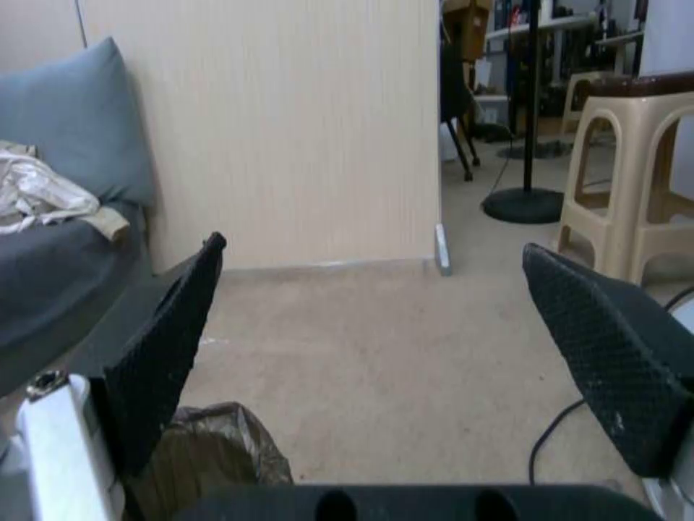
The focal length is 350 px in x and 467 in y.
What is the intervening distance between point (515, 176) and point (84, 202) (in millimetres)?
2240

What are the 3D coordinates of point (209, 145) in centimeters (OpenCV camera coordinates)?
(-53.1, -33.1, 135.3)

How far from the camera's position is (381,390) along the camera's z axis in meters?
0.818

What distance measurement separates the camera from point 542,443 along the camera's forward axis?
648 millimetres

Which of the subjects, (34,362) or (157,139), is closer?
(34,362)

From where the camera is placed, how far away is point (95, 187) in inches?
50.00

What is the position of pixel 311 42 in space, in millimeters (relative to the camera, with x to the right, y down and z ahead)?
(-127, -565, 1220)

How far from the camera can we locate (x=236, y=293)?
4.312ft

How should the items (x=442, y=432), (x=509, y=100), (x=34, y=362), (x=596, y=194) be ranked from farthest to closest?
1. (x=509, y=100)
2. (x=596, y=194)
3. (x=34, y=362)
4. (x=442, y=432)

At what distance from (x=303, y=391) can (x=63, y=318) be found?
2.626 ft

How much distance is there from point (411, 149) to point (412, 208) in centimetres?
16.4

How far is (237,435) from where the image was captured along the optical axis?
1.225 feet

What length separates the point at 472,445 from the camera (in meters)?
0.663

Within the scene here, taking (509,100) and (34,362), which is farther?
(509,100)

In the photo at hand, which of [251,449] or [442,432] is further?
[442,432]

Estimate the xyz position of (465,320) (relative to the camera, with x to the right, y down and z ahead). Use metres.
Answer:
(0.334, 0.130, 1.006)

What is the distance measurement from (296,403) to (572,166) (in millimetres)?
1119

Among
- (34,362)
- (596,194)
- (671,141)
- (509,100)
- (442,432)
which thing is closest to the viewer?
(442,432)

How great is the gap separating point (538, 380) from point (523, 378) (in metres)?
0.029

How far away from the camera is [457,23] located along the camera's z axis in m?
4.248

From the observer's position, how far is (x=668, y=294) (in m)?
1.008

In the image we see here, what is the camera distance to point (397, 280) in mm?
1263

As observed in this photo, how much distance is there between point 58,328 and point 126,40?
799 mm
